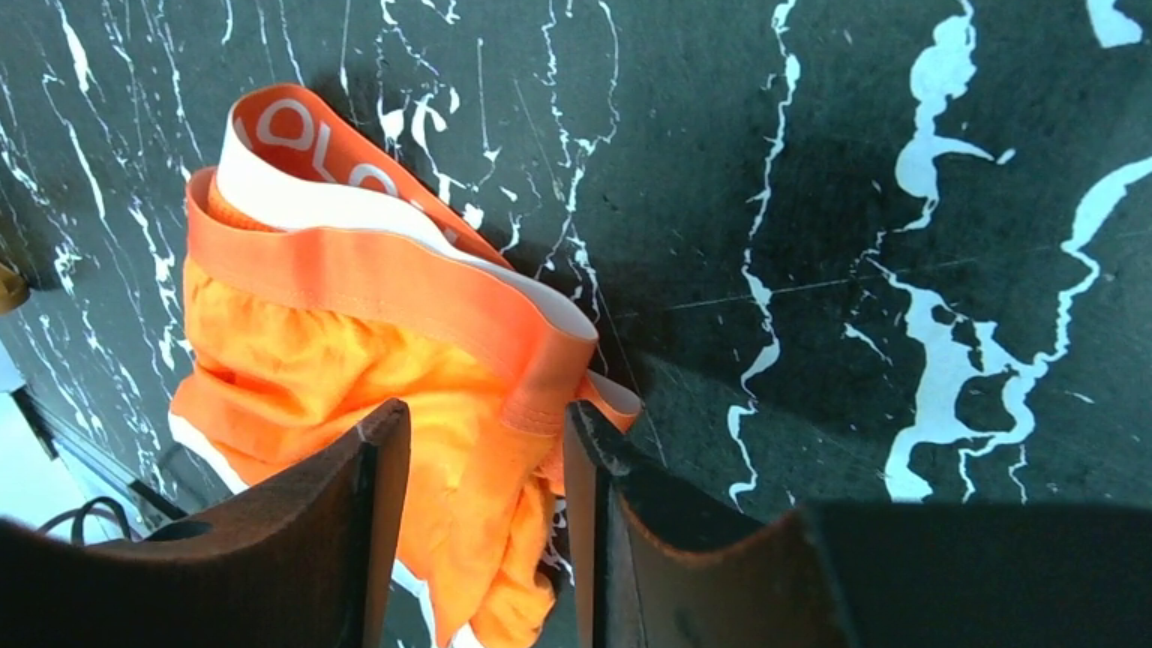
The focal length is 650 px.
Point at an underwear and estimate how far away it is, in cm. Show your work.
Position in the image: (359, 306)
Opposite edges: (189, 224), (550, 514)
Apparent size = sqrt((550 - 189)^2 + (514 - 224)^2) = 463 px
Physical size ≈ 14.2 cm
Distance from the camera = focal length * physical size / apparent size = 650 * 14.2 / 463 = 19.9 cm
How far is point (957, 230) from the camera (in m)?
0.112
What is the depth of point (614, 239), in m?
0.154
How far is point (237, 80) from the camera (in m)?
0.209
